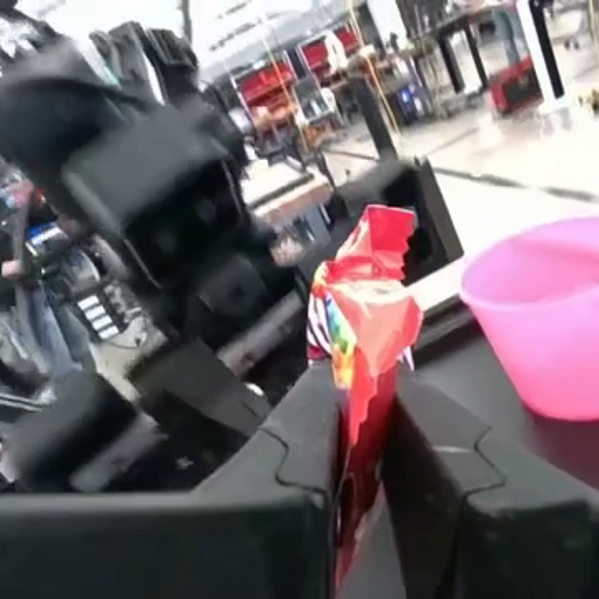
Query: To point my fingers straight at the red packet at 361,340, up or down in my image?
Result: up
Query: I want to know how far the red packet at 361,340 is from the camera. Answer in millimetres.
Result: roughly 84 mm
